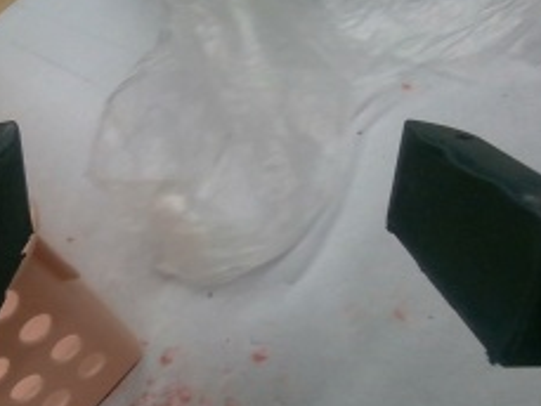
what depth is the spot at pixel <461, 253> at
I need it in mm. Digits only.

95

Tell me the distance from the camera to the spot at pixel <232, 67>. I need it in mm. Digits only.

247

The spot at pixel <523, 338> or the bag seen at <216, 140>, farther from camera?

bag seen at <216, 140>

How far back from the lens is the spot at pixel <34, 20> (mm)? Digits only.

344

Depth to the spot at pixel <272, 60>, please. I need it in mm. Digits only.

245

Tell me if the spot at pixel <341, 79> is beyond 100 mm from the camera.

yes

